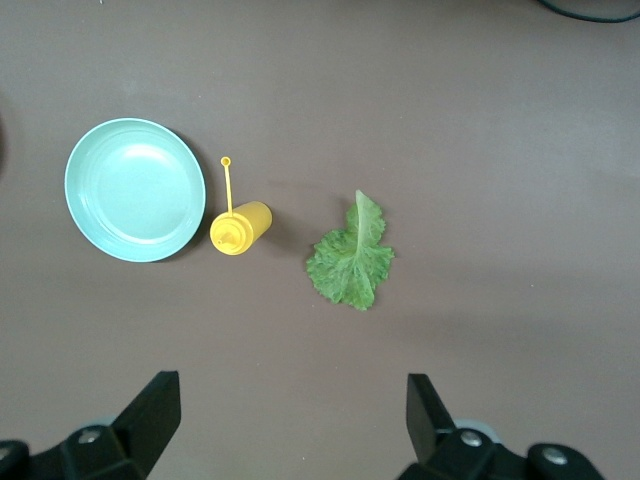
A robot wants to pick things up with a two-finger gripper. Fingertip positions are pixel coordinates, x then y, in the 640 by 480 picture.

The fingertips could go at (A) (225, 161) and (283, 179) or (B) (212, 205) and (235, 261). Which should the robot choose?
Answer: B

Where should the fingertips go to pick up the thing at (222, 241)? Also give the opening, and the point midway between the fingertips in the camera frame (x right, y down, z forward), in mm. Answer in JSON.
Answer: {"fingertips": [[207, 241], [267, 228]], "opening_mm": 72, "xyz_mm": [-97, -7, 441]}

